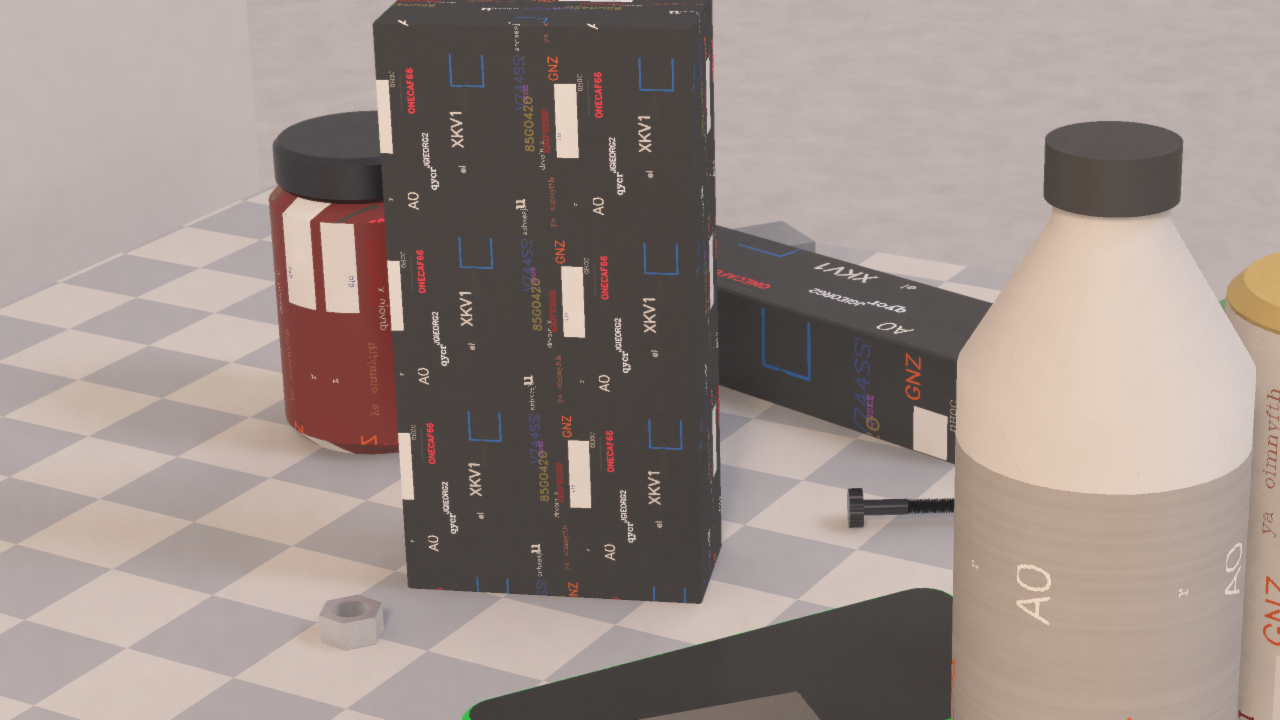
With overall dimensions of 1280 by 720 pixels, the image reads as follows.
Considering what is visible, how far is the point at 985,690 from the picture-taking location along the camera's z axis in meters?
0.634

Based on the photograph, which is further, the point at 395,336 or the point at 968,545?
the point at 395,336

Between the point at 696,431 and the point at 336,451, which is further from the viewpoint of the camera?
the point at 336,451

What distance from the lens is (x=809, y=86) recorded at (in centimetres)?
371.4

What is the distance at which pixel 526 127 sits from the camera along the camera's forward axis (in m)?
0.745

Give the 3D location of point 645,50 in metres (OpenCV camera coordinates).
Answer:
(0.001, -0.082, 0.732)

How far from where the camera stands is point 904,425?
888mm

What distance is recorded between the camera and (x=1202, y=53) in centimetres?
381.9

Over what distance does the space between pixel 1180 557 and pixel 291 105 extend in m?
3.165

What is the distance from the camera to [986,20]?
4.022 metres

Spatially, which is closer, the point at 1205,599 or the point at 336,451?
the point at 1205,599

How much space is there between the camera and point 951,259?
3038 mm

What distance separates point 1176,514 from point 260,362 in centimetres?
45.4

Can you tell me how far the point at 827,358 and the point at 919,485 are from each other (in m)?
0.063

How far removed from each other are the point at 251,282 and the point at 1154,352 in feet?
1.746

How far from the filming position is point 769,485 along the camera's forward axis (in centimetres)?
86.6

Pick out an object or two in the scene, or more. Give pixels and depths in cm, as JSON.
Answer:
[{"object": "bottle", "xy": [1102, 459], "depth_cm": 59.7}, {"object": "nut", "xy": [351, 622], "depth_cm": 76.5}]

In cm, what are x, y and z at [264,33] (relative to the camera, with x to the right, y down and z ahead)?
(-55.3, -48.1, 406.4)
